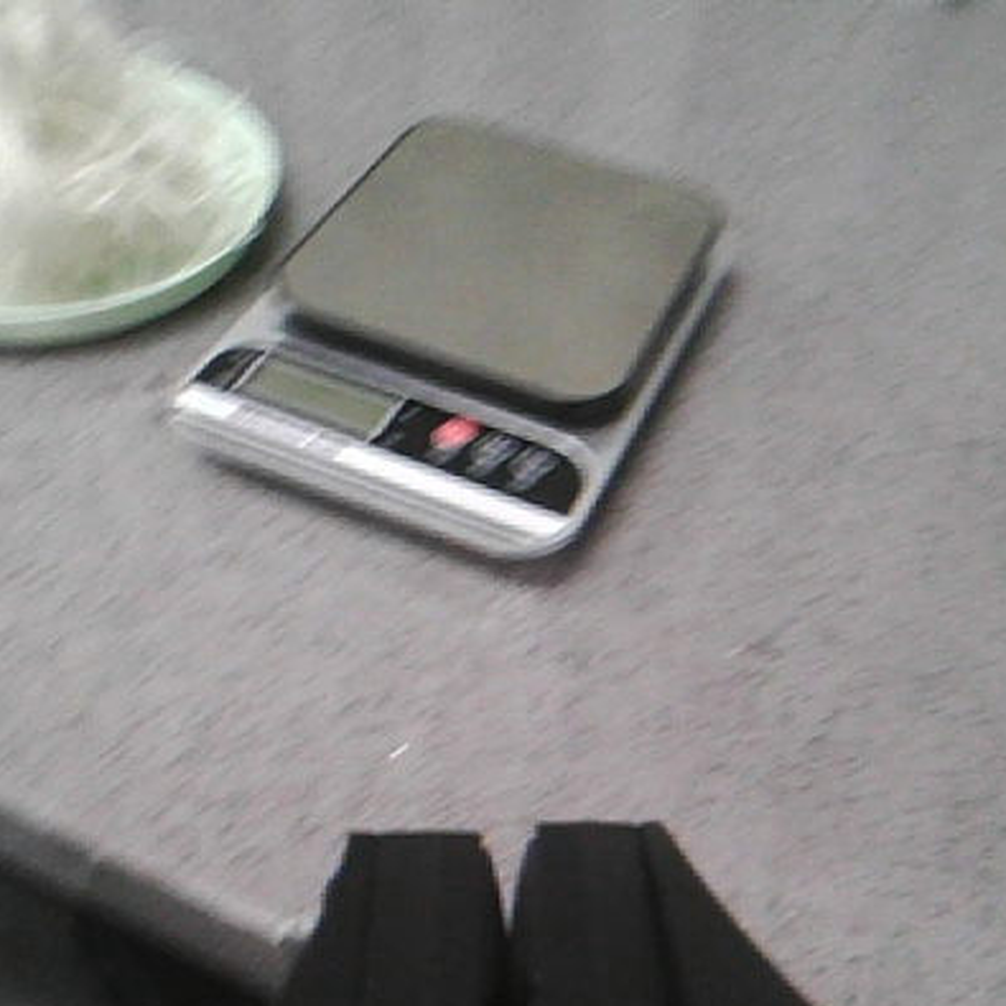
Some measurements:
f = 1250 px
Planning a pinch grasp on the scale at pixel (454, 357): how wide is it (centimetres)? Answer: 14.2 cm.
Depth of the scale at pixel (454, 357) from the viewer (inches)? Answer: 16.8 in.
